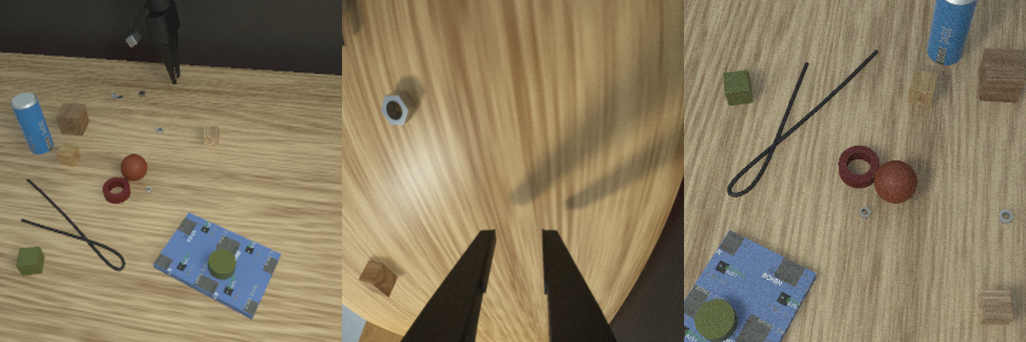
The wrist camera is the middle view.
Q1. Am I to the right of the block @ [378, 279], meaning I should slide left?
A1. yes

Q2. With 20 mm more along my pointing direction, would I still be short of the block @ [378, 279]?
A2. yes

